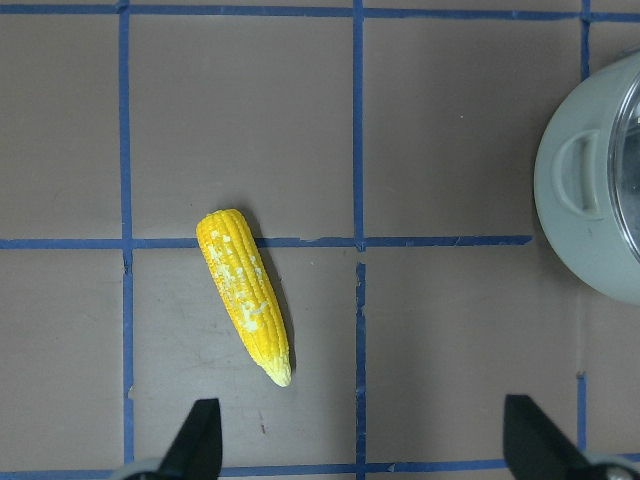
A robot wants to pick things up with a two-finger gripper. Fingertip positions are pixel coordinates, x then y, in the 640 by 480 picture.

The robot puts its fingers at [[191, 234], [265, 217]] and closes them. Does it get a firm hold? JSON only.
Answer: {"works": false, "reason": "off_balance"}

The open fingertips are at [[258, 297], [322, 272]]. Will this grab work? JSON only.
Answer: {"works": false, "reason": "finger_hits_object"}

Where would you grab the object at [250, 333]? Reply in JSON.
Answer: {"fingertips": [[220, 313], [284, 288]]}

